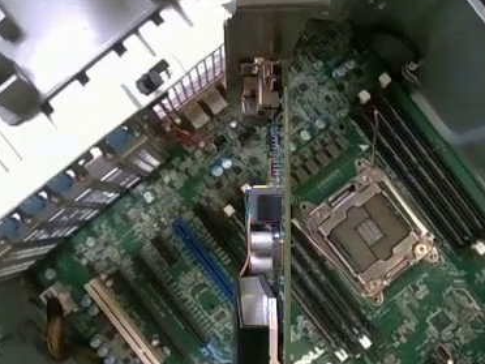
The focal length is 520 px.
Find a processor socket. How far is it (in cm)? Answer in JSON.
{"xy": [364, 227], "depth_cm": 40.7}
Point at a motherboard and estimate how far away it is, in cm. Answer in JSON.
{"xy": [413, 283], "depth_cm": 40.9}
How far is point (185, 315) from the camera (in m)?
0.403
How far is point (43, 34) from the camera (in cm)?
42.0
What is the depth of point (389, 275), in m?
0.405
